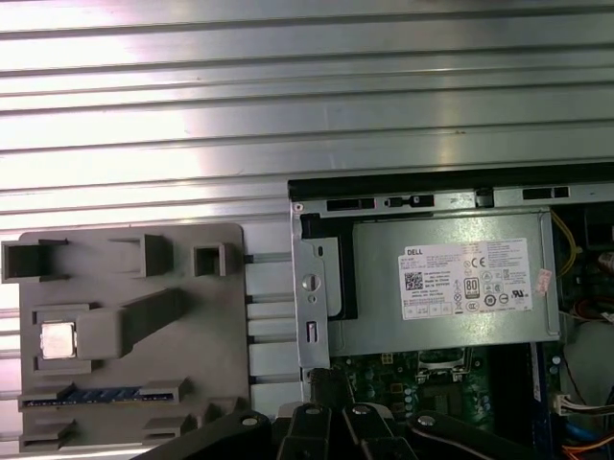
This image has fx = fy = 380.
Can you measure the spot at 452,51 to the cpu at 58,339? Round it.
0.48 m
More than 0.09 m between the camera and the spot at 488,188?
Yes
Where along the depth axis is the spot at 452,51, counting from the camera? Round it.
0.39 m
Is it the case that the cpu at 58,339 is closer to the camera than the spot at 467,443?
No
